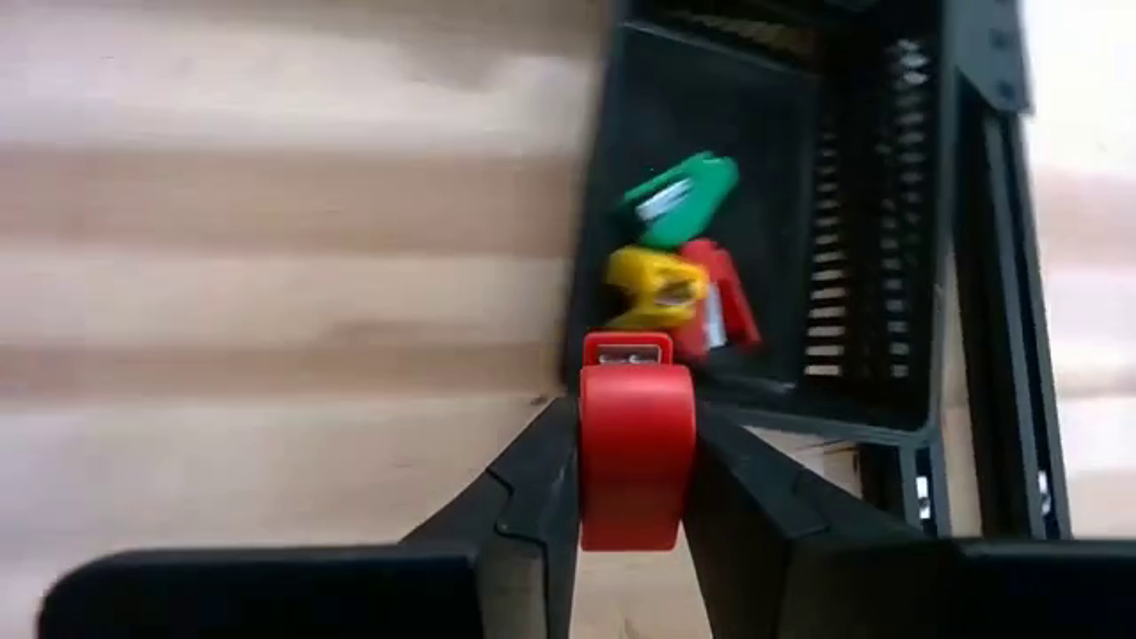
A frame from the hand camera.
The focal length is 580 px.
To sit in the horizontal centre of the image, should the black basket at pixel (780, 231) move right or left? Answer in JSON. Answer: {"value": "left"}
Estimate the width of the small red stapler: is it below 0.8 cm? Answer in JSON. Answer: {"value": false}
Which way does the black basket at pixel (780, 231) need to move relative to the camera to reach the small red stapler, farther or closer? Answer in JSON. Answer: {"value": "closer"}
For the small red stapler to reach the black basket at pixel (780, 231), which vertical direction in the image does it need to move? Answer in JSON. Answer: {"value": "up"}
